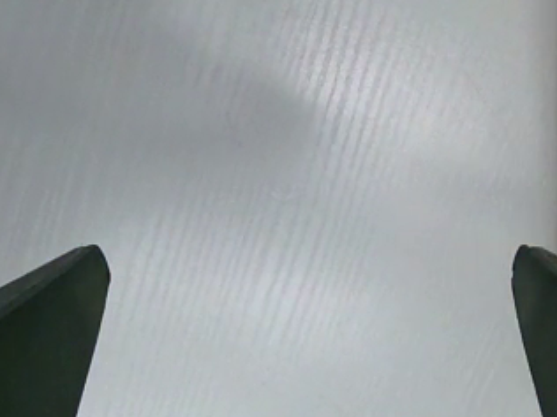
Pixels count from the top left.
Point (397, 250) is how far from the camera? 0.241 m
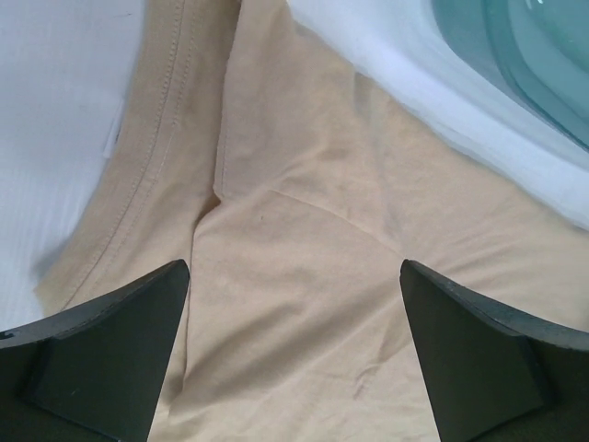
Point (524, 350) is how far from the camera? 0.068 m
